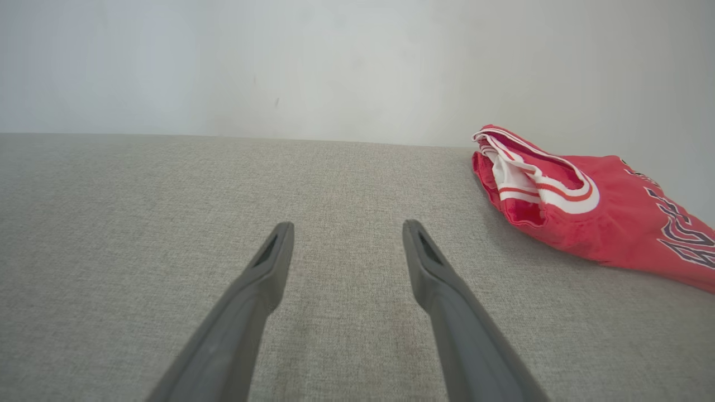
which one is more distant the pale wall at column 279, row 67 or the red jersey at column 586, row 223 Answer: the pale wall
